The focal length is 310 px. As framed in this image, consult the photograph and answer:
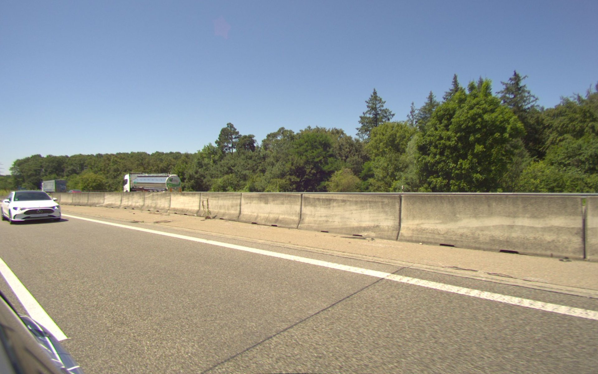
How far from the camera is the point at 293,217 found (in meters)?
10.6

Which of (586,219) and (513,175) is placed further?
(513,175)

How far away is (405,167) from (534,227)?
32.4m

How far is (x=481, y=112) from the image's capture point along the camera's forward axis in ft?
83.8

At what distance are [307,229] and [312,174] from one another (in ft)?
126

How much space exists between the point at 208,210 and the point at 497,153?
23992 millimetres

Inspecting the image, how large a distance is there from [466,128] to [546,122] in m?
32.3

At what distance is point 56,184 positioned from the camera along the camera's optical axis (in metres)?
79.7

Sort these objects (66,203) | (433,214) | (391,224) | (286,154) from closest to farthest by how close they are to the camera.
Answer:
1. (433,214)
2. (391,224)
3. (66,203)
4. (286,154)

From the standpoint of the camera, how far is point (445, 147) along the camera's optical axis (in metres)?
27.7

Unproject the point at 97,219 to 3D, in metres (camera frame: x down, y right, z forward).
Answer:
(1.73, -10.44, 16.45)

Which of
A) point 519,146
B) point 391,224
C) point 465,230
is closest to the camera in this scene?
point 465,230

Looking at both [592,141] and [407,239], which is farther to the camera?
[592,141]

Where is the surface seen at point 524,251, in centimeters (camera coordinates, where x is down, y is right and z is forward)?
(125, 455, 615)

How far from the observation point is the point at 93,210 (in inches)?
925

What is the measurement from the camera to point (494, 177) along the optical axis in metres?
26.0

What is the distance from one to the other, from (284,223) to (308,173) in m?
36.7

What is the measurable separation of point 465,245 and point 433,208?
1.06m

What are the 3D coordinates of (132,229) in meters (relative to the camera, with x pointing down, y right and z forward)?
(1.61, -6.15, 11.79)

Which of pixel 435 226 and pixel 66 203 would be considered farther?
pixel 66 203

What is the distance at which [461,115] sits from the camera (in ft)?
86.5

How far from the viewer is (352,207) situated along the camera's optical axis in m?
9.03

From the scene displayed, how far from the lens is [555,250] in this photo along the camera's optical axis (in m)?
5.86
